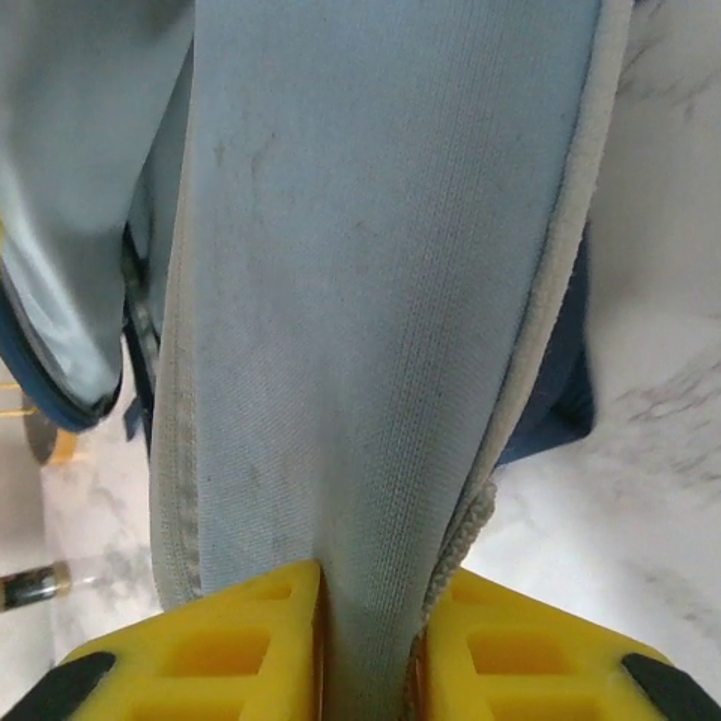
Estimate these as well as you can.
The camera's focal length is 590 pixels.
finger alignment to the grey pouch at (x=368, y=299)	Left by 0.00 metres, up by 0.05 metres.
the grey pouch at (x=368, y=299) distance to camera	0.08 metres.
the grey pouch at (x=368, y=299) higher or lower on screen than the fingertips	Higher.
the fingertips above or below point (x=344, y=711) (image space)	Above.
